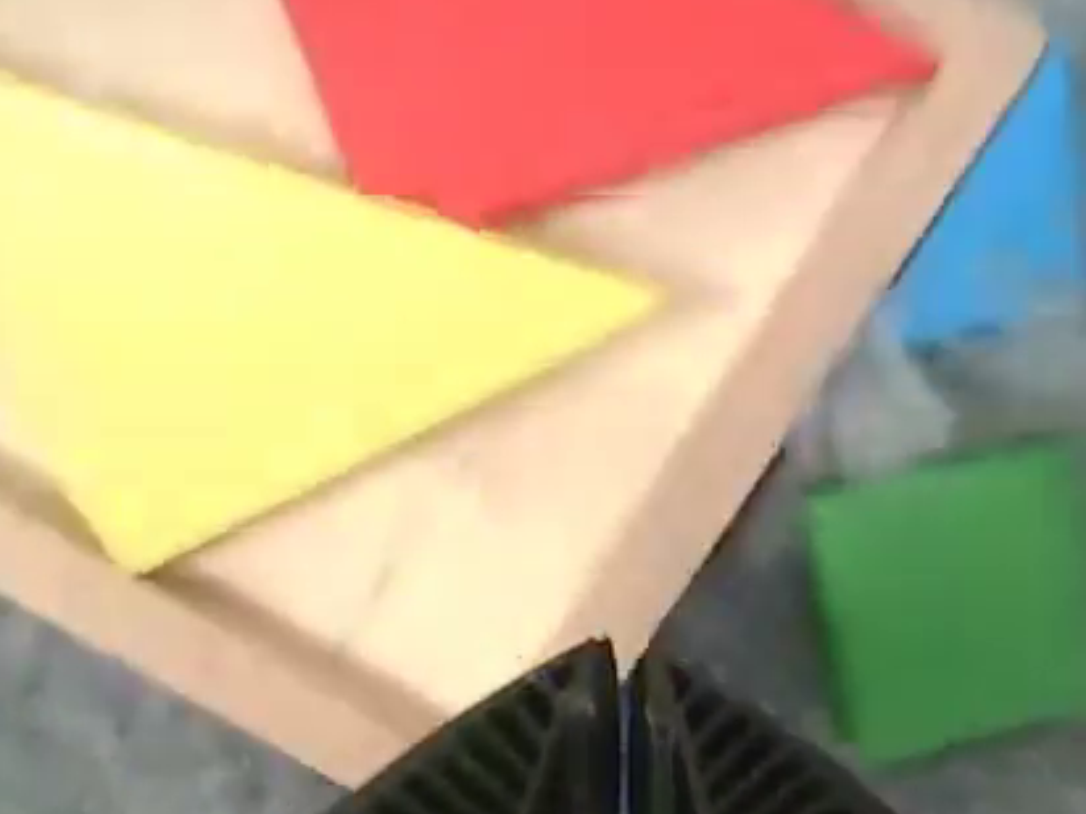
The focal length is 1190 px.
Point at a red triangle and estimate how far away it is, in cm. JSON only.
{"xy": [533, 30], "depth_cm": 13.5}
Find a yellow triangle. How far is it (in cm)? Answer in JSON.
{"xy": [191, 306], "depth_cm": 13.6}
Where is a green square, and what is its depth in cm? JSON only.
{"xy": [958, 596], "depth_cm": 15.2}
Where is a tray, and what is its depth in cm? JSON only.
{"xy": [828, 346], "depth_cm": 14.5}
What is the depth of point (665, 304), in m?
0.15
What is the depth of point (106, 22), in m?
0.14
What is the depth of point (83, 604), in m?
0.14
